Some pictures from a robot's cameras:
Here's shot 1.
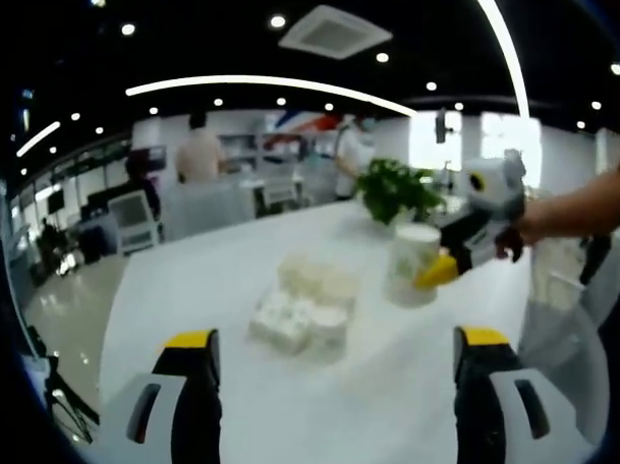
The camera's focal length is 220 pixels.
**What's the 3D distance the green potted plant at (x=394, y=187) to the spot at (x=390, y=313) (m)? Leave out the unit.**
0.464

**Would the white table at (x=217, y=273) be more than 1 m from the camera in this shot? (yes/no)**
No.

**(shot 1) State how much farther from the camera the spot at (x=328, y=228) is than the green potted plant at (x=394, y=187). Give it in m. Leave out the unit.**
0.257

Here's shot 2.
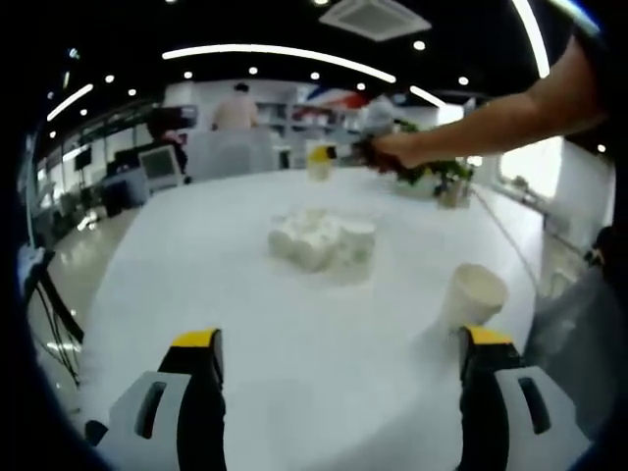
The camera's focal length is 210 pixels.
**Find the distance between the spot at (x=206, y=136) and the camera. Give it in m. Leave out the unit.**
0.812

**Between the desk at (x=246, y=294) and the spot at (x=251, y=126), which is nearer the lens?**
desk at (x=246, y=294)

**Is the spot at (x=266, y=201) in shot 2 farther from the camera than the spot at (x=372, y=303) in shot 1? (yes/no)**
Yes.

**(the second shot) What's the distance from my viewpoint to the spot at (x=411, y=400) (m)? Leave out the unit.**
0.153

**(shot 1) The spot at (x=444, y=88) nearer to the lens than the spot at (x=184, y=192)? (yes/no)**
No.

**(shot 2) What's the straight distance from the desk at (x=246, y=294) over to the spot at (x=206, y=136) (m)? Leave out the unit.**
0.963

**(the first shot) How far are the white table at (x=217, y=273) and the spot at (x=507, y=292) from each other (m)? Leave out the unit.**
0.854

